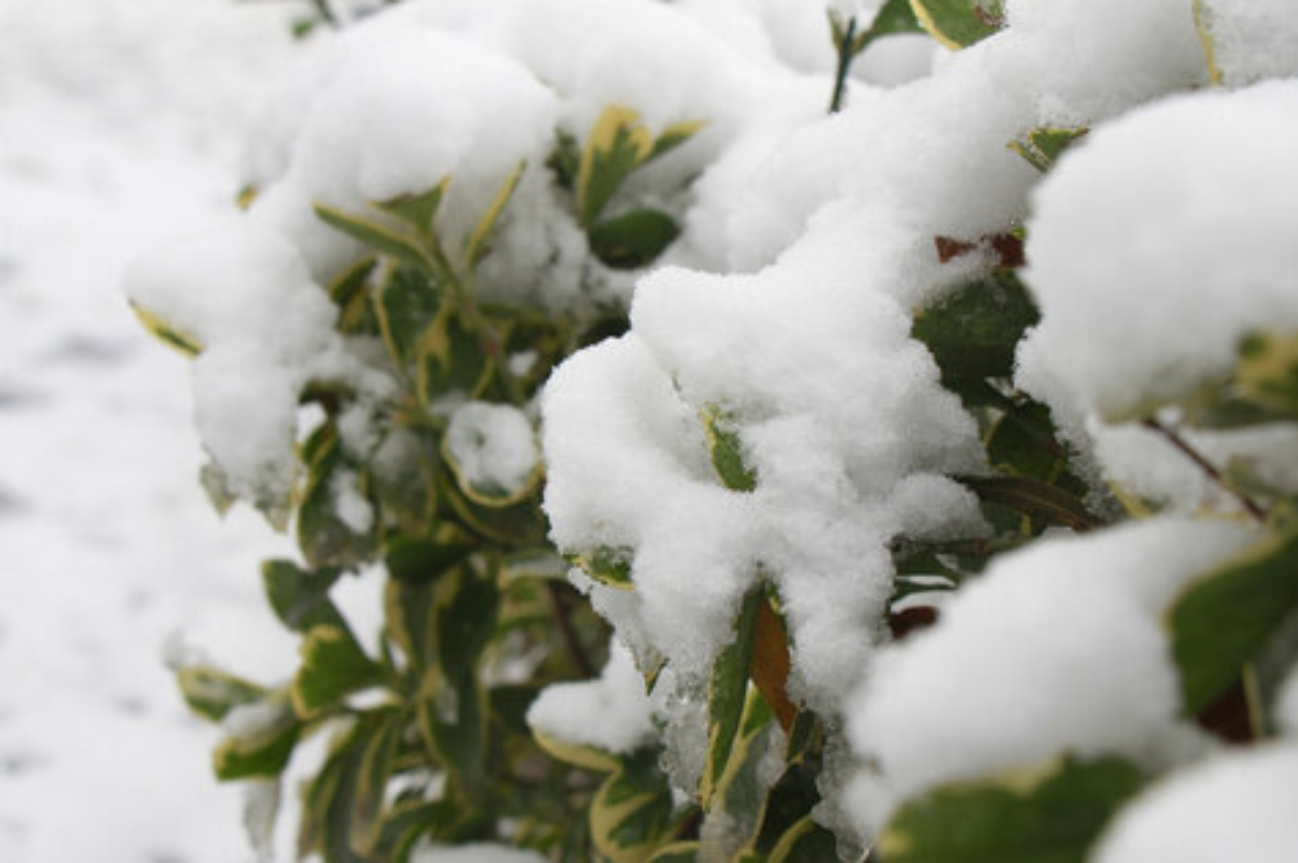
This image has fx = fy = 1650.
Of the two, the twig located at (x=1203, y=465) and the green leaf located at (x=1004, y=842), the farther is the twig.
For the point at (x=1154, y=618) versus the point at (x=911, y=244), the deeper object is the point at (x=911, y=244).
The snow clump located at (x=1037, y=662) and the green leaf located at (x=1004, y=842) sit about 3.1cm from each other.
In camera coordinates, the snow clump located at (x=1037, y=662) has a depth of 28.2cm.
